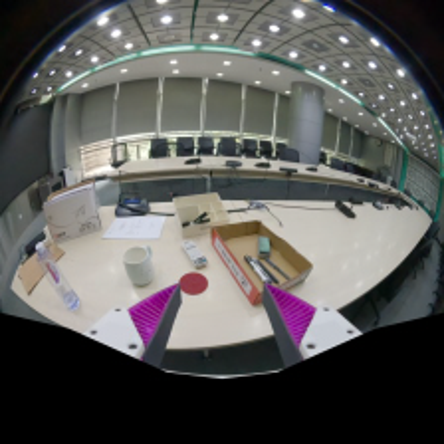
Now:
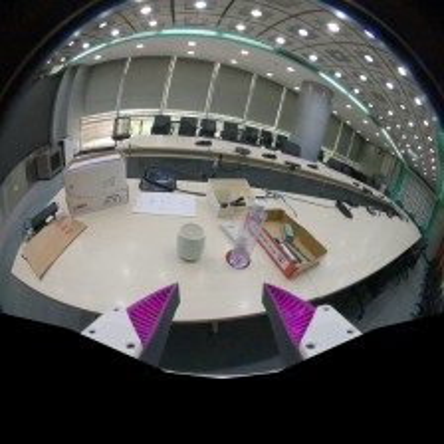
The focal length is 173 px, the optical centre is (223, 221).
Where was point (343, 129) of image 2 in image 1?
[342, 127]
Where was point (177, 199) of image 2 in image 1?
[146, 222]
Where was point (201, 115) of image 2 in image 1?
[197, 134]
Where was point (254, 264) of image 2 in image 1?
[214, 288]
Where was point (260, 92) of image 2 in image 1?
[252, 102]
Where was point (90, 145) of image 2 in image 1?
[91, 174]
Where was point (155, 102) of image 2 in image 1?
[150, 125]
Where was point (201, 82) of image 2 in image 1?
[191, 100]
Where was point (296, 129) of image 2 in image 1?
[293, 134]
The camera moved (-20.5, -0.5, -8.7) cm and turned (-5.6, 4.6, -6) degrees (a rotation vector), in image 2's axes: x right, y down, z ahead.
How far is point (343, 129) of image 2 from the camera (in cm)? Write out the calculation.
Match in image 1: (342, 127)
Lens distortion: too large to triangulate
Estimated depth ≈ 634.3 cm
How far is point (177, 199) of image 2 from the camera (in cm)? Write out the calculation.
Match in image 1: (146, 222)
Lens distortion: too large to triangulate
Estimated depth ≈ 85.6 cm
